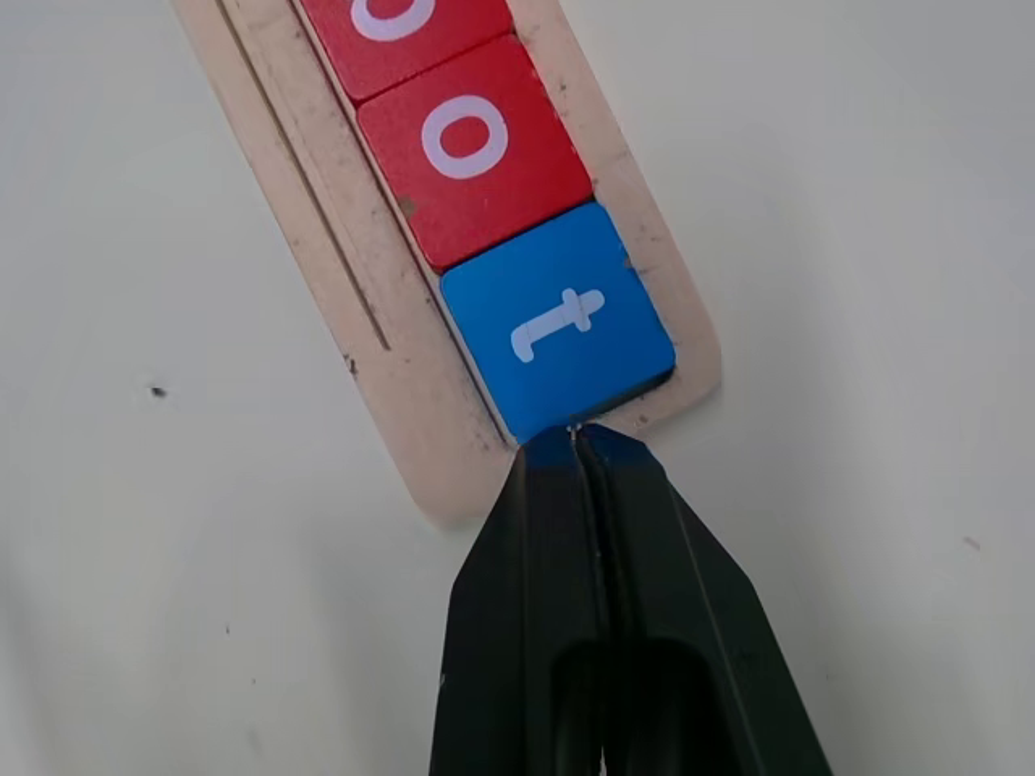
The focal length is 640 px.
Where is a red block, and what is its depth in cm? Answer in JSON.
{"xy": [476, 154], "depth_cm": 11.1}
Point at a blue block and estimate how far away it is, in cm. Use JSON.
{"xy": [555, 316], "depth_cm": 10.8}
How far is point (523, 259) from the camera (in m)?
0.108
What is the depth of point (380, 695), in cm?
12.3
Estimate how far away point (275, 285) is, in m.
0.130
